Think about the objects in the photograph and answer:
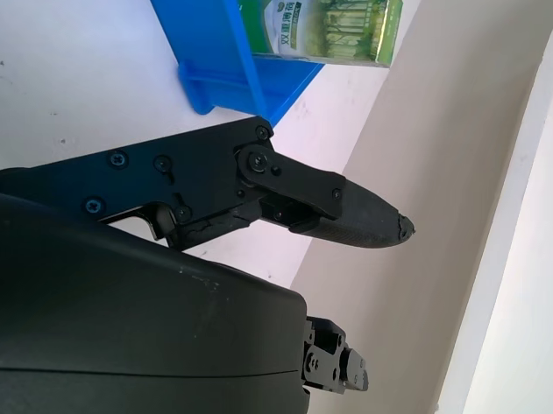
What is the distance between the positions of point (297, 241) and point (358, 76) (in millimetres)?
263

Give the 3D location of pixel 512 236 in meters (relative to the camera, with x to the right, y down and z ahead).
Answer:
(0.364, 0.046, 0.520)

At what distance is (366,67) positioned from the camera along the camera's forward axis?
53.1cm

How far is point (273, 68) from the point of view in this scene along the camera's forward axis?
0.904 ft

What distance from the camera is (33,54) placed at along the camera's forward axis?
0.177m

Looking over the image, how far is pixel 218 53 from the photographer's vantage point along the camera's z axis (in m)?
0.207

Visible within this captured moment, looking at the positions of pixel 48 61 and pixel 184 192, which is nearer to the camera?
pixel 184 192

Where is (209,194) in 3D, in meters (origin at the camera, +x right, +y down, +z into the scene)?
(-0.015, -0.003, 0.079)

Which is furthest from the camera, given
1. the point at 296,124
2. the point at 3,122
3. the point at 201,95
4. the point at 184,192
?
the point at 296,124

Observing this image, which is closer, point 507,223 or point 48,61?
point 48,61

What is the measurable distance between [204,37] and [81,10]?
0.066 metres

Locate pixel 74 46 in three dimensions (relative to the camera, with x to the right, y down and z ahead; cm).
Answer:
(-11.2, -8.9, 19.1)

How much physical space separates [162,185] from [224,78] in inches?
6.36

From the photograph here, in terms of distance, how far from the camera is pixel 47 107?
0.619ft

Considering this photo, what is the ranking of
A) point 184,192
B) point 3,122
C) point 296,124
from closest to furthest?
1. point 184,192
2. point 3,122
3. point 296,124

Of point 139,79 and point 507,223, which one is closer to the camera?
point 139,79

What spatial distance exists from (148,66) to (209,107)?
0.171 ft

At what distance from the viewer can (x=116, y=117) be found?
22.0 cm

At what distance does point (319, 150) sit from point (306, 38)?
0.891 feet

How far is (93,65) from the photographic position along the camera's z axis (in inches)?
7.93

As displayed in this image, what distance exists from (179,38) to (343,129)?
1.109 ft

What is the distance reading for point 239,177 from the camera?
0.084 meters

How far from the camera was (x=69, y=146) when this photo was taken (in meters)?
0.202
